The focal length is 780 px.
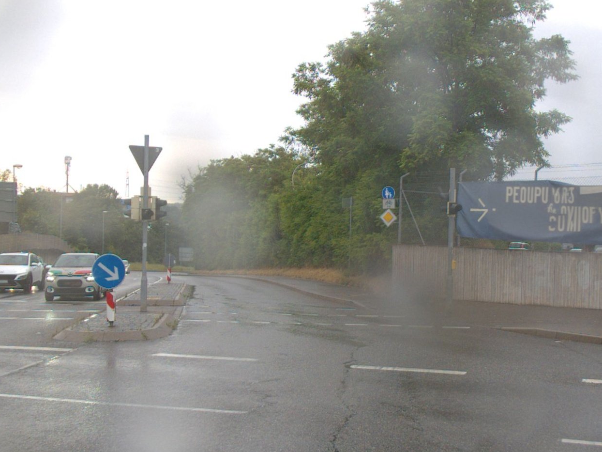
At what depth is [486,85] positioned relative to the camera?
24.2 m

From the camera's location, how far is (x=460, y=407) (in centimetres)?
766

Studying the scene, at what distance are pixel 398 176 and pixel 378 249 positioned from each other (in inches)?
110

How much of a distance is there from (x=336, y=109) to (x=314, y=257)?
44.9ft

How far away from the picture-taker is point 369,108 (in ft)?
96.5

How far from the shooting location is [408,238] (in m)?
25.7

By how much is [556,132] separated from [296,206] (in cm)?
2728

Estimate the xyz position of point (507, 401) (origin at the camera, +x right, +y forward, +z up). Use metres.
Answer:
(2.12, 7.93, -1.72)

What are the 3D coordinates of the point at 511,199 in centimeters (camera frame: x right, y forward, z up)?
(562, 2071, 68)

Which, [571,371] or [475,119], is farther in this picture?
[475,119]

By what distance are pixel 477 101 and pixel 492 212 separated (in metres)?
4.74

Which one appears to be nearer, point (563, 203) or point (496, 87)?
point (563, 203)

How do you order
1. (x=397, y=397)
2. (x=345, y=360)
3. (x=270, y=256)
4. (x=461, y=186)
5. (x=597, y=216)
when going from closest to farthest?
(x=397, y=397)
(x=345, y=360)
(x=597, y=216)
(x=461, y=186)
(x=270, y=256)

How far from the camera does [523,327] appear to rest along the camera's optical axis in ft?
48.0

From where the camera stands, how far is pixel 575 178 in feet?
63.1

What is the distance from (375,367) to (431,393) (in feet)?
5.92

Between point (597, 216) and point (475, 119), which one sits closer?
point (597, 216)

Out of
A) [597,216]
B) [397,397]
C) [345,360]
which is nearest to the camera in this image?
[397,397]

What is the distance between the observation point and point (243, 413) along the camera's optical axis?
7.30m

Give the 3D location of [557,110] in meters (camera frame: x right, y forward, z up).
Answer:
(8.28, 25.10, 3.56)

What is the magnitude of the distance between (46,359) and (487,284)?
1321 cm

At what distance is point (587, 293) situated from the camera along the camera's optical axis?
61.3ft

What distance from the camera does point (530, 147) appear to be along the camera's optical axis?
1017 inches
